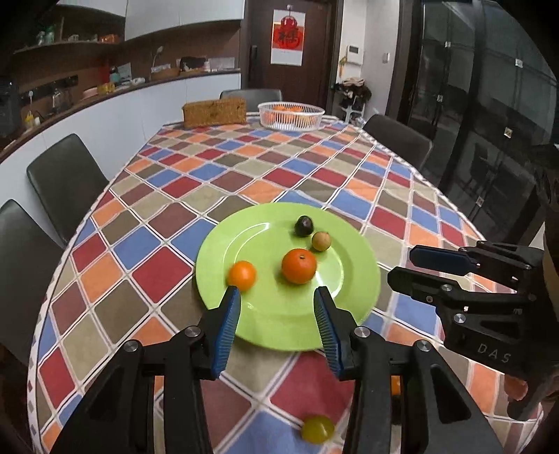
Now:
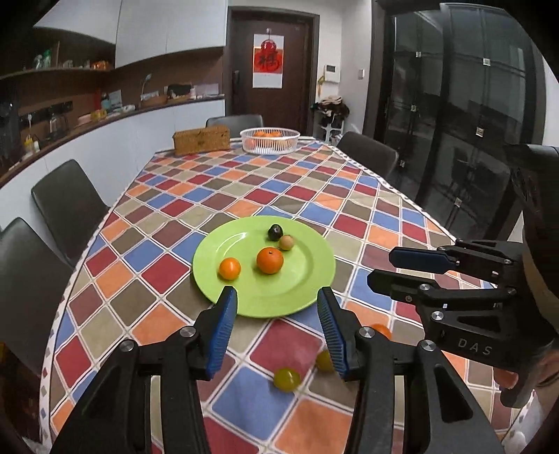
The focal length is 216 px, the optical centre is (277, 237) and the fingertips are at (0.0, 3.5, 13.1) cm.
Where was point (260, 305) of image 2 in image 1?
[283, 327]
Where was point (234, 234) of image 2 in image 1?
[251, 225]
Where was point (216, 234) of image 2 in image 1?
[229, 223]
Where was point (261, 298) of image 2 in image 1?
[285, 317]
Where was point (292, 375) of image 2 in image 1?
[325, 426]
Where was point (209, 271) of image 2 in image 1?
[216, 275]
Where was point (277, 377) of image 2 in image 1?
[306, 427]
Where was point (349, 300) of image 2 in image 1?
[393, 321]
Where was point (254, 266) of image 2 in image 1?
[276, 273]
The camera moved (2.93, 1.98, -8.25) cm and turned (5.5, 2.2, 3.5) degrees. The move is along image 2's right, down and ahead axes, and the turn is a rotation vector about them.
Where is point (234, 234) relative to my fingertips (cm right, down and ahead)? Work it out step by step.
Match in image 1: (251, 225)
Lens distortion: small
Without the rotation = (251, 225) rotated by (-5.5, -2.2, -3.5) degrees = (242, 248)
Disparity in y = 248 - 234 = 14 px
Pixels from centre = 248 - 237 = 11 px
Depth = (focal length * move down - pixels from centre * move ahead) / disparity = (216 * 1.98 - 11 * (-8.25)) / 14 = (427.68 - (-90.75)) / 14 = 518.43 / 14 = 37.0 cm
Right of the camera = (x - centre x) * depth / focal length = (234 - 277) * 37.0 / 216 = -7.4 cm
Down from the camera = (y - centre y) * depth / focal length = (234 - 237) * 37.0 / 216 = -0.5 cm
Offset = (right, down, depth) - fingertips = (-7.4, -0.5, 37.0) - (0.0, 3.5, 13.1) = (-7.4, -4.0, 23.9) cm
Between the fingers? no
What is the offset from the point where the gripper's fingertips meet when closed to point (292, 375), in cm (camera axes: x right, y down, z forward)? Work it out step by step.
Match in image 1: (325, 426)
Lens distortion: too large to triangulate
Depth by eye ≈ 18.6 cm
Right of the camera ≈ 1.5 cm
Down from the camera ≈ 14.0 cm
Offset = (right, down, depth) - fingertips = (1.5, 14.0, 18.6) - (0.0, 3.5, 13.1) = (1.5, 10.5, 5.5) cm
Between the fingers? no
